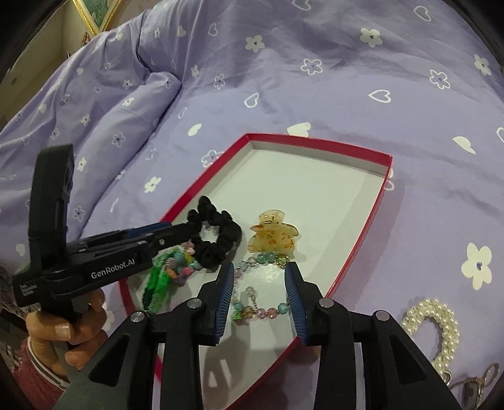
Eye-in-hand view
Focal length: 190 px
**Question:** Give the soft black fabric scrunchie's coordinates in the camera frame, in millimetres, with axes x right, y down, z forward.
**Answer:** (-44, 36, 182)

